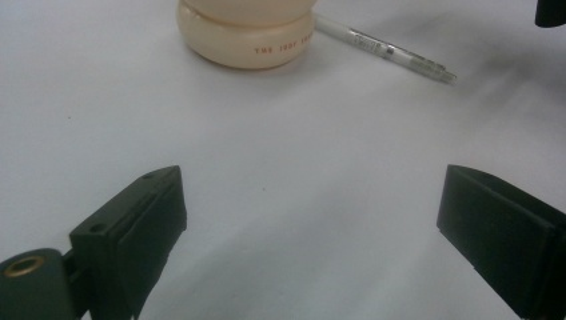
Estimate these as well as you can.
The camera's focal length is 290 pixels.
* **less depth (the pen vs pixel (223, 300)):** pixel (223, 300)
